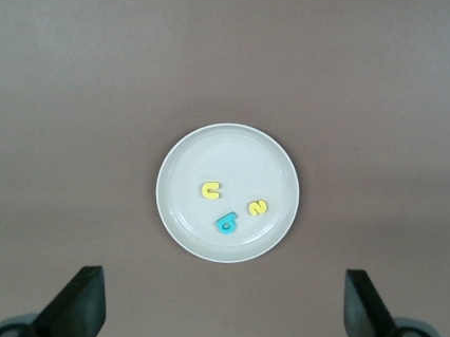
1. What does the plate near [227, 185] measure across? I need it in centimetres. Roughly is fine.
Best guess: 20cm.
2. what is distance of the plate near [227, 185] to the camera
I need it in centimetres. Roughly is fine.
Depth: 59cm.
